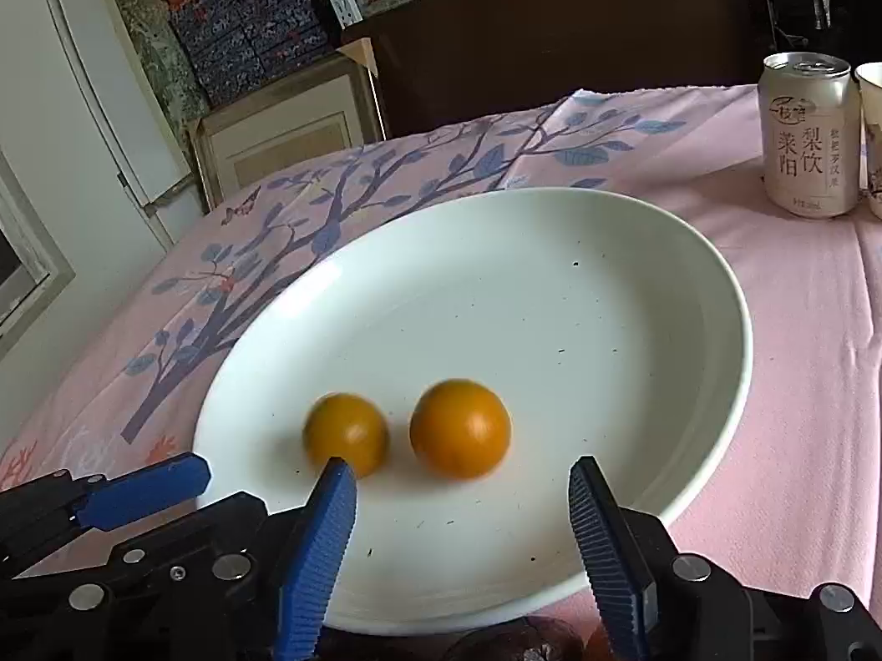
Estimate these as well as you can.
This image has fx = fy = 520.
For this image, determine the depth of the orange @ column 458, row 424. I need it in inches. 7.1 inches
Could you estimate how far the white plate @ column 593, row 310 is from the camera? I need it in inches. 9.6 inches
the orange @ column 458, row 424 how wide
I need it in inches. 1.4 inches
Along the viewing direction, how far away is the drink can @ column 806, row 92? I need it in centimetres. 20.3 centimetres
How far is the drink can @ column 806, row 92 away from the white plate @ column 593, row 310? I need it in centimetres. 17.0 centimetres
